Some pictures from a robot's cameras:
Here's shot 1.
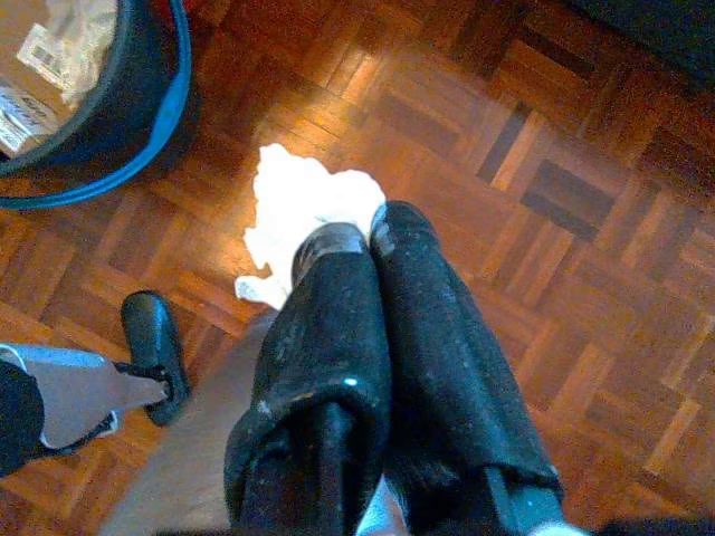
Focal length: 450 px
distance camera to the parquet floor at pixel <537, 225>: 690mm
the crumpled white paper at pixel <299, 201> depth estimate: 104mm
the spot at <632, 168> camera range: 676mm
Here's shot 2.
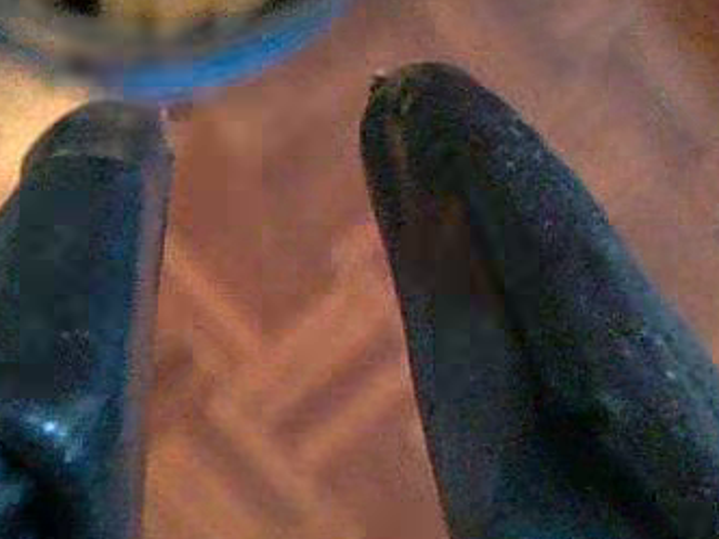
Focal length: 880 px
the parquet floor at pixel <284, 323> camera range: 683mm
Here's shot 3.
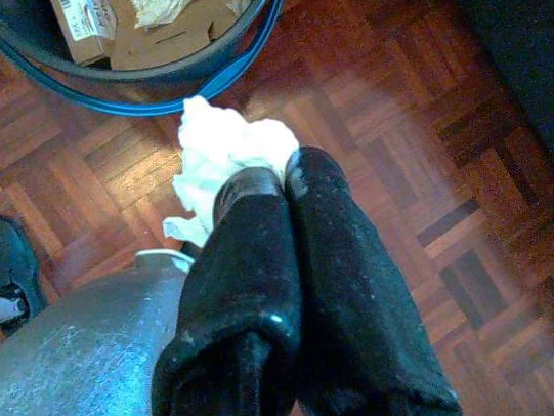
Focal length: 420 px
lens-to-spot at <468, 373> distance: 712mm
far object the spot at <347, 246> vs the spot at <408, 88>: The spot at <408, 88>
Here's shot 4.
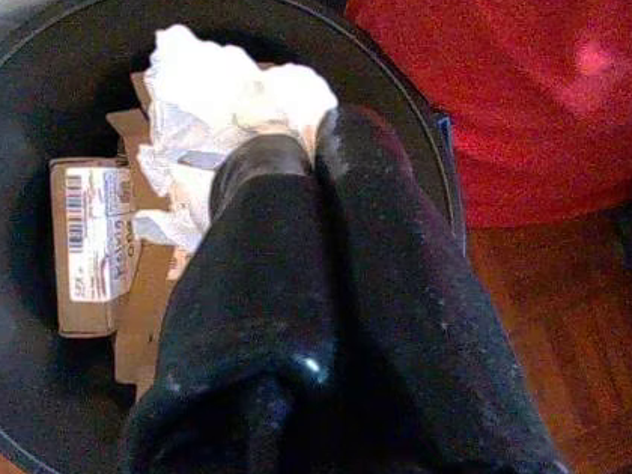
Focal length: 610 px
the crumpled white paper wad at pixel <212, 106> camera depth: 114mm
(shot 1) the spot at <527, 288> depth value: 690mm
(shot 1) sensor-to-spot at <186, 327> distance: 679mm
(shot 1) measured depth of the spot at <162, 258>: 668mm
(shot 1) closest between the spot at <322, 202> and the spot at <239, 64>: The spot at <322, 202>
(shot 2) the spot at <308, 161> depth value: 656mm
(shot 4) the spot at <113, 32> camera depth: 324mm
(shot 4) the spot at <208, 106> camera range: 114mm
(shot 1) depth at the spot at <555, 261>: 694mm
